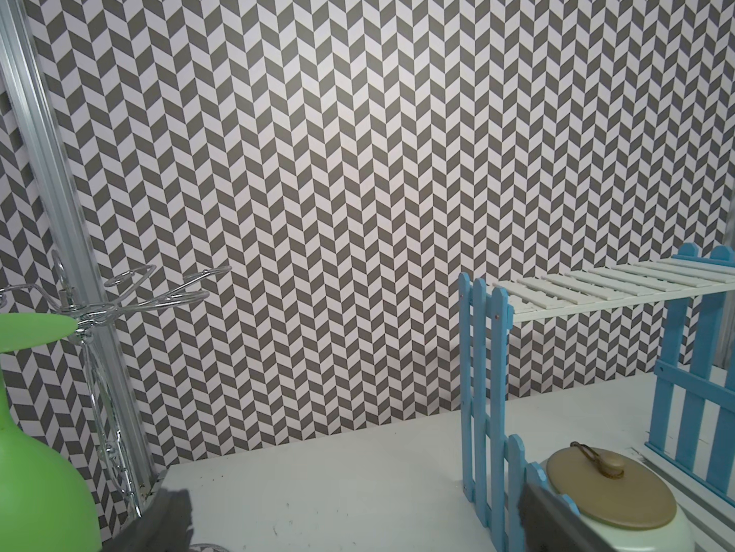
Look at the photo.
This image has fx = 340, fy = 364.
> the green goblet at (2, 504) less than 26 cm from the end effector fingertips
Reply YES or NO.
YES.
